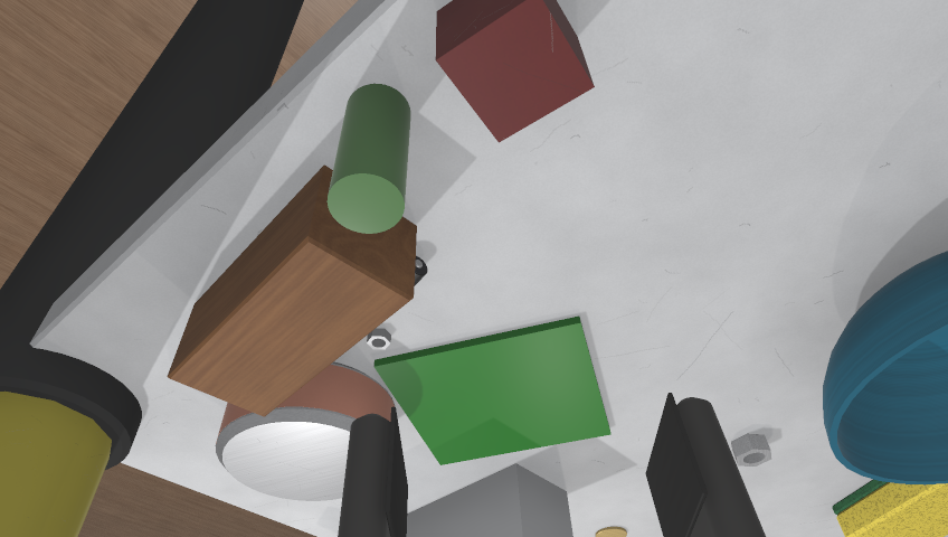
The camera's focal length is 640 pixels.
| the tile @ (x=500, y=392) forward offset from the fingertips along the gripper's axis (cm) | 14 |
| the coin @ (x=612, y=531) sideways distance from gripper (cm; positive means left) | -10 |
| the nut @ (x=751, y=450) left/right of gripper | right |
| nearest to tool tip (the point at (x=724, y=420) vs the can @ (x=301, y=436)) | can @ (x=301, y=436) |
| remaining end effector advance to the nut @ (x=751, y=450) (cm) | 14 |
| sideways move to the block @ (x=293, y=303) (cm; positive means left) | 7 |
